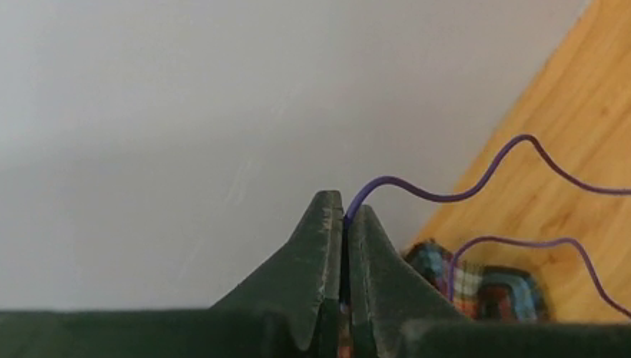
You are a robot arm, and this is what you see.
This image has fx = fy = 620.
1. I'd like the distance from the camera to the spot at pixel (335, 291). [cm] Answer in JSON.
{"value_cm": 9.4}
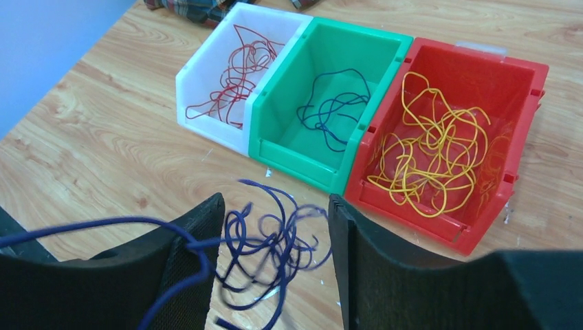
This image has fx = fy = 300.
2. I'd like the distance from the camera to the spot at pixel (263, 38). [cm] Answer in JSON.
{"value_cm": 41.6}
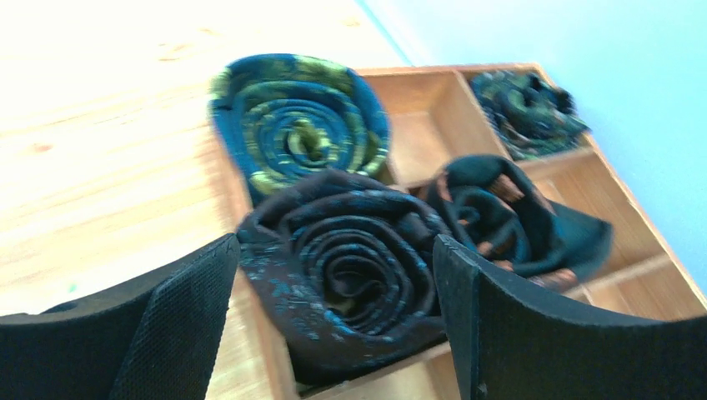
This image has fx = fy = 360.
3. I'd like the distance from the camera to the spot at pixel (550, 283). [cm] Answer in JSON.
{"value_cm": 15.9}
